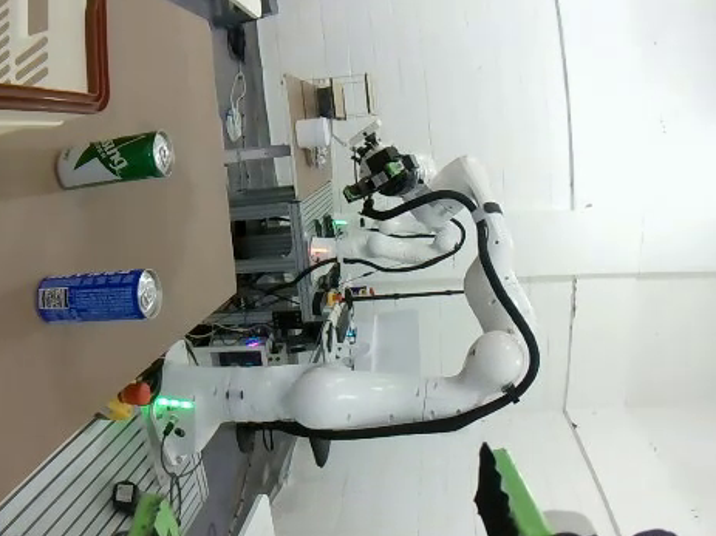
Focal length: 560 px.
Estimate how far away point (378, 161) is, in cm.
104.2
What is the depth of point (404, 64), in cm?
392.5
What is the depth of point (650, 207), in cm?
368.8
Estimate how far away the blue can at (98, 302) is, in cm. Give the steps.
Physical span ≈ 4.8 cm
Endpoints: (98, 273), (99, 320)
Span in pixels = √((99 − 98)² + (320 − 273)²) = 47 px
Distance = focal length × physical span / span in pixels = 560 × 4.8 / 47 = 57.2 cm
